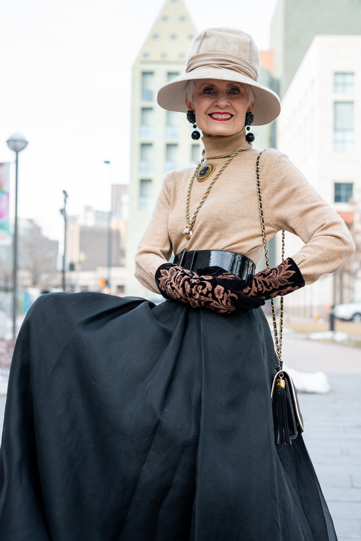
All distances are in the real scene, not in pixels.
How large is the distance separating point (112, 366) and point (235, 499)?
545mm

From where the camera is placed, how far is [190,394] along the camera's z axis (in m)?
1.67

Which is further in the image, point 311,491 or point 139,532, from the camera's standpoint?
point 311,491

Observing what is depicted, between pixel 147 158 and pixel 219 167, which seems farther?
pixel 147 158

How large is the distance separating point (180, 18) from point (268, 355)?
43284 millimetres

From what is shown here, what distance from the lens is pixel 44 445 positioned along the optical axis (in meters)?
1.65

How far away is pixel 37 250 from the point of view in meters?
57.7

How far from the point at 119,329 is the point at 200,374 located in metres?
0.31

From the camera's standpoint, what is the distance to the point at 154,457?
5.15 ft

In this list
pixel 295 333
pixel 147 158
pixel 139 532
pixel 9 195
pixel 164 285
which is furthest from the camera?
pixel 147 158

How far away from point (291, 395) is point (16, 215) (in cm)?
1033

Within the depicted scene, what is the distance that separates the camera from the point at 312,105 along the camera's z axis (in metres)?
31.9

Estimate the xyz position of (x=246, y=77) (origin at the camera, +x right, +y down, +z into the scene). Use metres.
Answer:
(0.25, -0.72, 1.94)

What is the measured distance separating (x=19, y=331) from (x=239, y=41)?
52.9 inches

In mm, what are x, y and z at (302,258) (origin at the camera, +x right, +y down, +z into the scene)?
(392, -40, 1674)

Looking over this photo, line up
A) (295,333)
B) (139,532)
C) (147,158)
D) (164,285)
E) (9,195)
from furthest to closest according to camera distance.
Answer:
(147,158) > (295,333) > (9,195) > (164,285) > (139,532)

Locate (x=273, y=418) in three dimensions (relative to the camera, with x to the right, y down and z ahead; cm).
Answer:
(31, 50, 176)

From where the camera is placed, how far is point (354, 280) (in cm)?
2895

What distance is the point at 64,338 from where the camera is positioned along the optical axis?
1.74 m

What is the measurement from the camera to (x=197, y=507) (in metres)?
1.51

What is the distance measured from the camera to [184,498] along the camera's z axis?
5.13 ft

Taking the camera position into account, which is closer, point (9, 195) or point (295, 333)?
point (9, 195)

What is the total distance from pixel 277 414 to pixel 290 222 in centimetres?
67
